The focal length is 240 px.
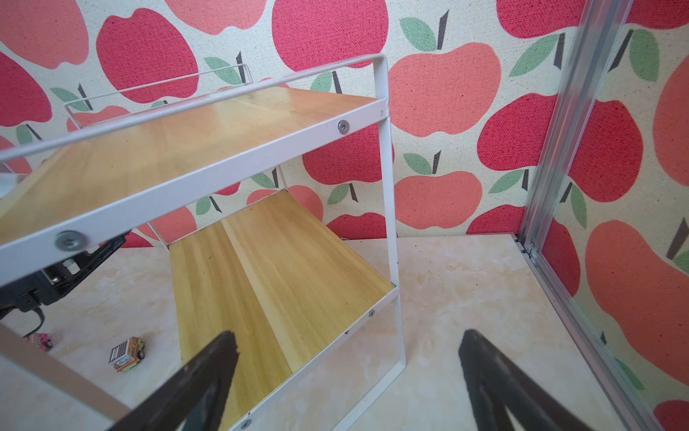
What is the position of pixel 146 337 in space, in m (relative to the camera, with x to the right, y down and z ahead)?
(-0.367, 0.226, 0.439)

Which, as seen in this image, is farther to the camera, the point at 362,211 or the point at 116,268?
the point at 116,268

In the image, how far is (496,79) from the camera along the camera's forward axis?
38.8 cm

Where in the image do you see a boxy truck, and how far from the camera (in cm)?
(126,354), 38.7 cm

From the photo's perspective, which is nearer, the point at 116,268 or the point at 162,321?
the point at 162,321

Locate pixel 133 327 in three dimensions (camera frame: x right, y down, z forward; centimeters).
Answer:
(-41.1, 22.0, 46.1)

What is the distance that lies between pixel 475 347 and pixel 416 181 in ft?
1.43

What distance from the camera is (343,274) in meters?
0.27

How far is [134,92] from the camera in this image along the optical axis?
46.9cm

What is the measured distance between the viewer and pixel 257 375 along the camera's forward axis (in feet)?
0.66

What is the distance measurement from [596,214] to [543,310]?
0.514 ft

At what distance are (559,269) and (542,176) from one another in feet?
0.55

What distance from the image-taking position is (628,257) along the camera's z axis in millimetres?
315

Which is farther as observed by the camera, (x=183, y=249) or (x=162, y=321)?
(x=162, y=321)

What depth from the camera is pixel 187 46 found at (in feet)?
1.38

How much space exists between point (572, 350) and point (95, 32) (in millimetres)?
879

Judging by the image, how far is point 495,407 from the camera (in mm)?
78

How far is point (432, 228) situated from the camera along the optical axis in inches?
21.70
